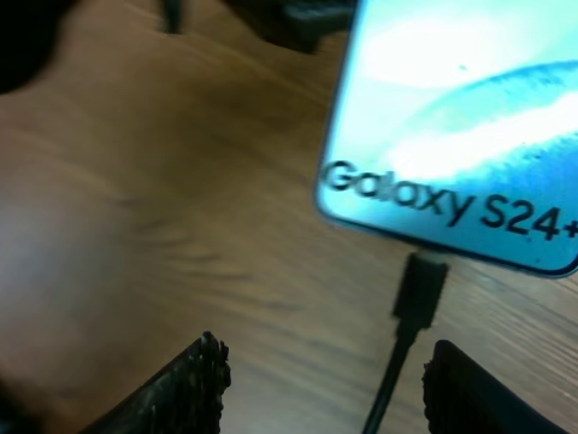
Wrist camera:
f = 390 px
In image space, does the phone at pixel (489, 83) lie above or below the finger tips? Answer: In the shot, the phone at pixel (489, 83) is above the finger tips.
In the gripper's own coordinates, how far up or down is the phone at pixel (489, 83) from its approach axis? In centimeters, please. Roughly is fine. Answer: Shift 6 centimeters up.
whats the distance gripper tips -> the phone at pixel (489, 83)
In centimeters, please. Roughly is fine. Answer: Around 8 centimeters to the phone at pixel (489, 83).
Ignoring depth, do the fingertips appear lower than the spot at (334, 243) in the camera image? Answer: Yes.
